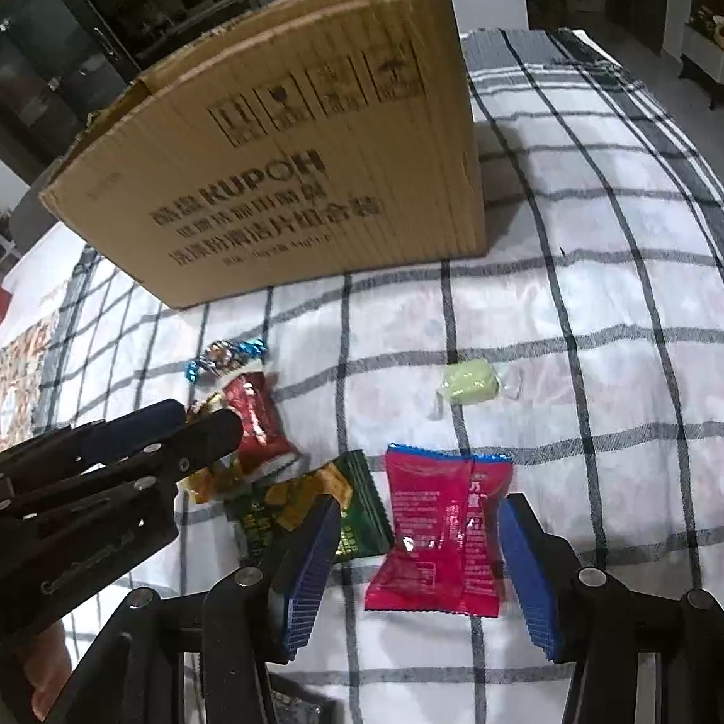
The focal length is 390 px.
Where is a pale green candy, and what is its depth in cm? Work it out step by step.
Location: (469, 383)
Edge pixels: (439, 389), (497, 376)
Span in pixels = √((497 - 439)² + (389 - 376)²) = 59 px
Real span ≈ 2.9 cm
Distance from the camera = focal length × real span / span in pixels = 390 × 2.9 / 59 = 19.2 cm
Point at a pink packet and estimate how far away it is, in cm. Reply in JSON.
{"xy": [444, 531], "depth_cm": 14.7}
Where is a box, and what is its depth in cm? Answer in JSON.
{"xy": [301, 171], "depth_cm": 14.2}
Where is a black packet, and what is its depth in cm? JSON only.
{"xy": [306, 719], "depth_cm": 14.2}
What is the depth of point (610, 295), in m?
0.187
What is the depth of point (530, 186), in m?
0.221
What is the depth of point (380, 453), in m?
0.188
